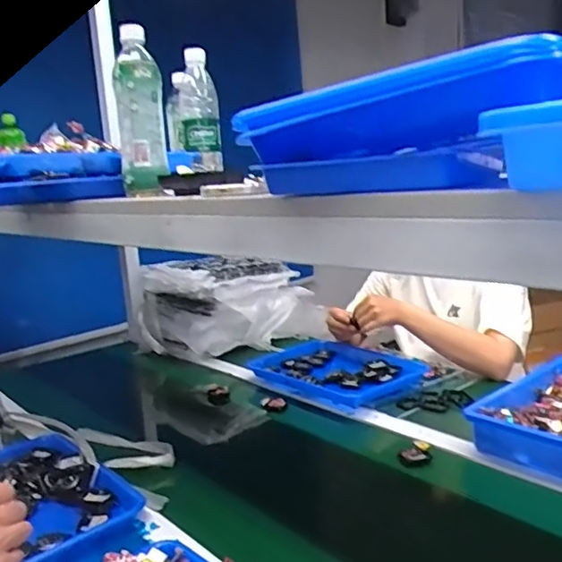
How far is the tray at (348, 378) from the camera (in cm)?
123.1
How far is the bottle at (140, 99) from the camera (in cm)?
77.0
